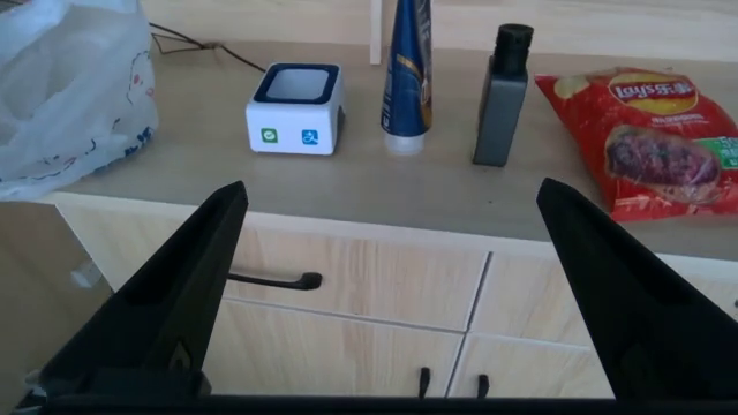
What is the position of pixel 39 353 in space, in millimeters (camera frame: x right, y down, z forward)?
(-1045, 464, 1198)

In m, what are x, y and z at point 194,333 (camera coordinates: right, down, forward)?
(-0.039, 0.028, 0.084)

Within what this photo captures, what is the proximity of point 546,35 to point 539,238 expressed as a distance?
456 mm

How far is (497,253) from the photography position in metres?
0.315

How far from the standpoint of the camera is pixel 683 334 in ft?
0.230

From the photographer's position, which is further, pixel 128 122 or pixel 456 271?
pixel 128 122

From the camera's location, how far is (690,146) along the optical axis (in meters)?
0.329

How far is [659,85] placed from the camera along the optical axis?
0.383 m

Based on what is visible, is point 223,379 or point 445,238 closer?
point 445,238

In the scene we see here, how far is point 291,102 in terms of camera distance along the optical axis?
1.215 feet

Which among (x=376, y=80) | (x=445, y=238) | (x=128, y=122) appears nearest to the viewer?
(x=445, y=238)

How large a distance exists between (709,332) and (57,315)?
161.8 centimetres

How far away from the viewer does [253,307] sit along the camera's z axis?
399 millimetres

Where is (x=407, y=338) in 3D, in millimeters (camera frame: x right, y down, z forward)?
(44, 142, 410)

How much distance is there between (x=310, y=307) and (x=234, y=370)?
23.4cm

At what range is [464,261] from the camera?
1.065 feet

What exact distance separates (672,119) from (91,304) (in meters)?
1.666

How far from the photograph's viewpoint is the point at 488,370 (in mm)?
442

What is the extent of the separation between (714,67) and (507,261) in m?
0.571

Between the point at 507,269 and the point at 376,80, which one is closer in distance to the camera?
the point at 507,269

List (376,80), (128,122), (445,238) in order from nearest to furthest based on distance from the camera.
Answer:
(445,238) < (128,122) < (376,80)

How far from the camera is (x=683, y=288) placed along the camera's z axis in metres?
0.079

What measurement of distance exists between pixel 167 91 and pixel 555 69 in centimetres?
58.8
